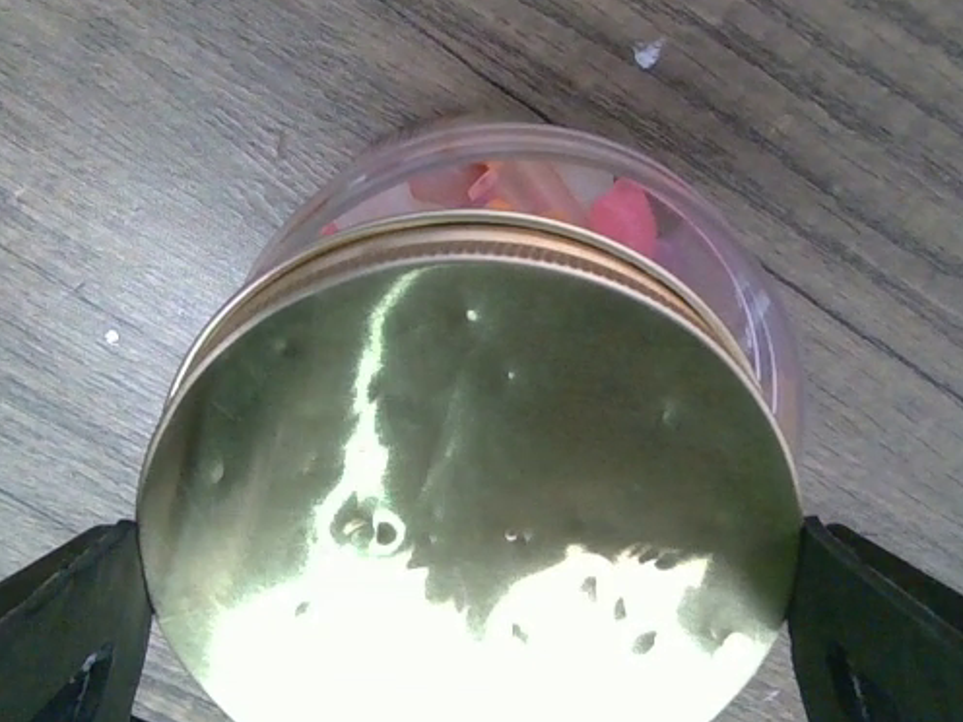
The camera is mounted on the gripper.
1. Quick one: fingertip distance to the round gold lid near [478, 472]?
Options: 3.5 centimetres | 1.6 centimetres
1.6 centimetres
